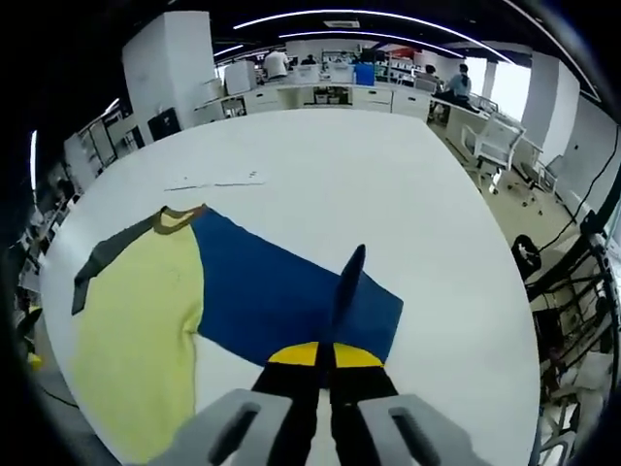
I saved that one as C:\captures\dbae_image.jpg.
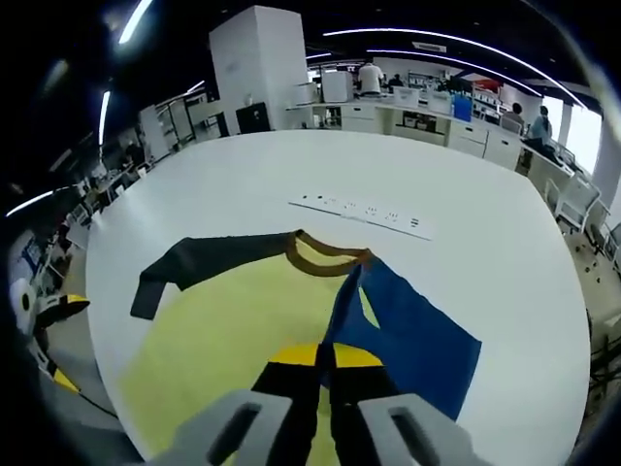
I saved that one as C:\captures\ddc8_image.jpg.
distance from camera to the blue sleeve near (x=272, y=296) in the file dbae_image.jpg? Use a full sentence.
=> The blue sleeve near (x=272, y=296) in the file dbae_image.jpg has a depth from the camera of 0.212 m.
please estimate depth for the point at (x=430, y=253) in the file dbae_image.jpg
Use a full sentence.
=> The depth of the point at (x=430, y=253) in the file dbae_image.jpg is 0.247 m.
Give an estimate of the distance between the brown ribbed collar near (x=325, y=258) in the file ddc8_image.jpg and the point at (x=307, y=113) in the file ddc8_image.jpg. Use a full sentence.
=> distance from the brown ribbed collar near (x=325, y=258) in the file ddc8_image.jpg to the point at (x=307, y=113) in the file ddc8_image.jpg is roughly 3.051 m
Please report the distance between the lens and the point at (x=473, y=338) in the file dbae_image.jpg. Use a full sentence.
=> The point at (x=473, y=338) in the file dbae_image.jpg lies at roughly 0.169 m from the camera.
